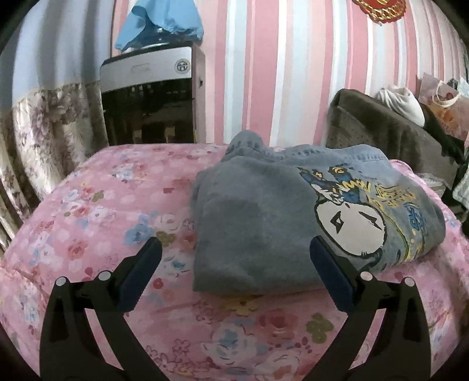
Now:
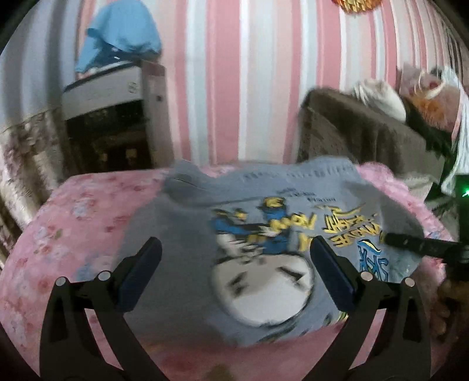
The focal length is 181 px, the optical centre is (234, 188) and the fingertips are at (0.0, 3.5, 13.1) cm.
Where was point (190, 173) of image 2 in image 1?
[257, 142]
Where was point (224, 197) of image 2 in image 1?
[291, 165]
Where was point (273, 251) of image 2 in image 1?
[351, 200]
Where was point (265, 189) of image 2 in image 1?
[324, 162]
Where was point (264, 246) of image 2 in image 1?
[345, 196]
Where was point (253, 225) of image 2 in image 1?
[331, 182]
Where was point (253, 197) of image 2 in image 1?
[318, 166]
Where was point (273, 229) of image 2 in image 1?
[345, 187]
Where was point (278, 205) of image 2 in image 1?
[343, 172]
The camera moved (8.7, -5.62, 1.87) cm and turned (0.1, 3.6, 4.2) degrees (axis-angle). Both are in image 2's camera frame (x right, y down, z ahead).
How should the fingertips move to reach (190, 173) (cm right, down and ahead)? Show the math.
In image 1: (257, 142)
Lens distortion: small
With the camera's turn undone = (257, 142) rotated by (-0.1, -3.6, -4.2) degrees = (242, 141)
Parallax in x = 242 - 190 = 52 px
Pixels from centre = 242 - 234 = 8 px
Depth = (focal length * move right - pixels from centre * move ahead) / parallax = (181 * 8.7 - 8 * 1.87) / 52 = (1574.7 - 14.96) / 52 = 1559.74 / 52 = 30.0 cm
Right of the camera = (x - centre x) * depth / focal length = (190 - 234) * 30.0 / 181 = -7.3 cm
Down from the camera = (y - centre y) * depth / focal length = (173 - 188) * 30.0 / 181 = -2.5 cm
Offset = (right, down, depth) - fingertips = (-7.3, -2.5, 30.0) - (0.0, 3.5, 13.1) = (-7.3, -6.0, 16.9) cm
Is that point where the fingertips would close? no
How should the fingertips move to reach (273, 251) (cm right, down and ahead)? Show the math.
In image 1: (351, 200)
Lens distortion: too large to triangulate
Depth by eye ≈ 16.6 cm
Right of the camera ≈ 3.8 cm
Down from the camera ≈ 6.1 cm
Offset = (right, down, depth) - fingertips = (3.8, 6.1, 16.6) - (0.0, 3.5, 13.1) = (3.8, 2.6, 3.5) cm
Is that point where the fingertips would close? no
